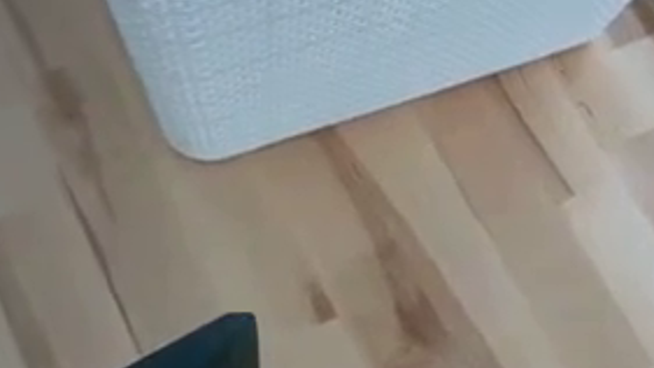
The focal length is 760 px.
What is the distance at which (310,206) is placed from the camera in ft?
1.259

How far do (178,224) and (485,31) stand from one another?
0.566 feet

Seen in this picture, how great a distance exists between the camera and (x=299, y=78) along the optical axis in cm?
33.0

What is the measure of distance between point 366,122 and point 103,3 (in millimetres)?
150

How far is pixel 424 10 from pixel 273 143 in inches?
4.61

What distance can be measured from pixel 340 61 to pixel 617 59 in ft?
0.651

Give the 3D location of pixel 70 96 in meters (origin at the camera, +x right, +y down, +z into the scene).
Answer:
(-0.124, -0.042, 0.398)

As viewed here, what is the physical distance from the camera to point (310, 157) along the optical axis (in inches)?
15.56

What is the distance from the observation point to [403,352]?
357 mm

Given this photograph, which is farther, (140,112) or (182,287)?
(140,112)

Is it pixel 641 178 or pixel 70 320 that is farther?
pixel 641 178

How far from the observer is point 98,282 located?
361 millimetres

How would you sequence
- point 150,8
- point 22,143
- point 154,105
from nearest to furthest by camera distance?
point 150,8, point 154,105, point 22,143

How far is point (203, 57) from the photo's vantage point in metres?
0.285

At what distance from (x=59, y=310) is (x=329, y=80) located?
0.518 feet

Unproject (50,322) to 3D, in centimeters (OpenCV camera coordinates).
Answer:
(-12.0, 6.2, 35.2)

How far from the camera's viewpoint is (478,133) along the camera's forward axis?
1.340 ft

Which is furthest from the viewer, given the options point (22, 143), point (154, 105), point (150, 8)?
point (22, 143)

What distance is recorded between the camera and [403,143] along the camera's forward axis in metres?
0.402

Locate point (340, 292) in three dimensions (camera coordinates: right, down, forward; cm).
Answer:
(0.8, 5.2, 36.7)

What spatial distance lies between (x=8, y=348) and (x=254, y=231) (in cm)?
11.7

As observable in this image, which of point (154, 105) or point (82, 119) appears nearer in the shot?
point (154, 105)

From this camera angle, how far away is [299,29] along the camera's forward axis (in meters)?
0.292
